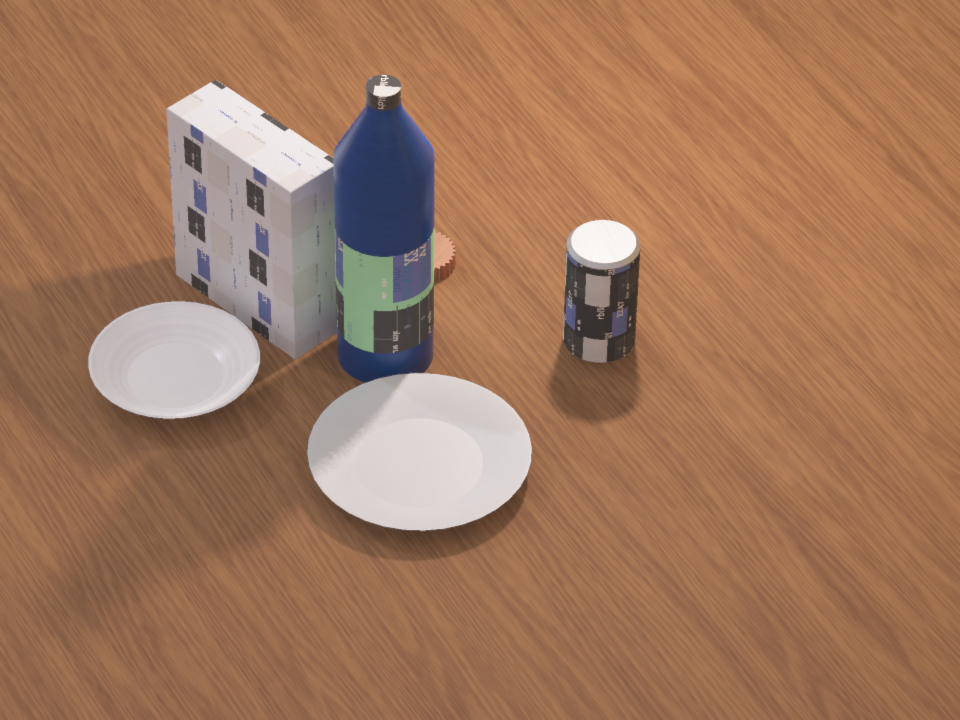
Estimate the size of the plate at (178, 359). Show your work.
True span ~ 15.3 cm
Endpoints: (89, 359), (259, 359)
Span in pixels = 259 - 89 = 170 px
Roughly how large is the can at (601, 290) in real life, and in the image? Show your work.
True span ~ 13.2 cm
Endpoints: (599, 362), (604, 220)
Span in pixels = sqrt((604 - 599)**2 + (362 - 220)**2) = 142 px
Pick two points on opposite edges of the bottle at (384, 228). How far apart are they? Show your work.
True span ~ 8.6 cm
Endpoints: (335, 228), (433, 228)
Span in pixels = 433 - 335 = 98 px
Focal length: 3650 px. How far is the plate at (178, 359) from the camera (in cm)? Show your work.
Depth = focal length * true span / span in pixels = 3650 * 15.3 / 170 = 328.5 cm
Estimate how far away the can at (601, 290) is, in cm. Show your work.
Depth = focal length * true span / span in pixels = 3650 * 13.2 / 142 = 339.3 cm
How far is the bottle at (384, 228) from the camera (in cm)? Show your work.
Depth = focal length * true span / span in pixels = 3650 * 8.6 / 98 = 320.3 cm
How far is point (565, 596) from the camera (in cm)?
310.5
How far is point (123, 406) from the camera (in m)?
3.234
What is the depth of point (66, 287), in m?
3.383
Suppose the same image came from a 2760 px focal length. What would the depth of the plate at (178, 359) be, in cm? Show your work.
Depth = focal length * true span / span in pixels = 2760 * 15.3 / 170 = 248.4 cm
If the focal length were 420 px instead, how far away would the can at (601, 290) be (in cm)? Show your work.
Depth = focal length * true span / span in pixels = 420 * 13.2 / 142 = 39.0 cm
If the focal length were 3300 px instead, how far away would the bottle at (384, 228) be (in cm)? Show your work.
Depth = focal length * true span / span in pixels = 3300 * 8.6 / 98 = 289.6 cm
